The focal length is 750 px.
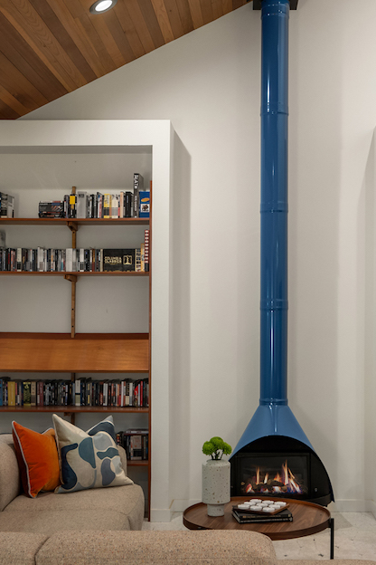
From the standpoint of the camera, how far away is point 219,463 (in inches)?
147

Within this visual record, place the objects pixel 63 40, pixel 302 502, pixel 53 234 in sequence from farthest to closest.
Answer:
pixel 53 234 → pixel 63 40 → pixel 302 502

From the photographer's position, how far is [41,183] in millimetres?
5242

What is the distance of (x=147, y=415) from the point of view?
201 inches

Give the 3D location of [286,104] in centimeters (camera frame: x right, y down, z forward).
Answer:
(65, -116, 490)

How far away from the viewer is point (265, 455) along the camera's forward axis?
4.62 meters

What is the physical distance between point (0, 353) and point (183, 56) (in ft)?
7.69

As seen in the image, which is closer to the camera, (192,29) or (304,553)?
(304,553)

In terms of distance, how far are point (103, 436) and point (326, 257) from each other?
1939mm

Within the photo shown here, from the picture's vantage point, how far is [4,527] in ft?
11.2

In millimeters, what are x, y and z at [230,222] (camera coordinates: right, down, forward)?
(300, -409, 5127)

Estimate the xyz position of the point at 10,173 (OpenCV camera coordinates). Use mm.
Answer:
(-1191, -733, 5250)

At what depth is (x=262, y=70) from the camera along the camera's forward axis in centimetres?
491

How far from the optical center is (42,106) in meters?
5.22

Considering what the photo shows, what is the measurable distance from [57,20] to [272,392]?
251cm

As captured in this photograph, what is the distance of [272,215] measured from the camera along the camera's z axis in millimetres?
4816

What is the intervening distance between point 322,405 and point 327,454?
0.34 metres

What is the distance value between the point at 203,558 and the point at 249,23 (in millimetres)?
3996

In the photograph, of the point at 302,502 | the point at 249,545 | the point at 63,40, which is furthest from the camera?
the point at 63,40

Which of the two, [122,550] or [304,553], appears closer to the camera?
[122,550]

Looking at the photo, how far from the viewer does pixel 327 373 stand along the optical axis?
5005 mm

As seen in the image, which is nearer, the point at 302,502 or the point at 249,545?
the point at 249,545

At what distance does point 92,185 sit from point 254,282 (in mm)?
1284
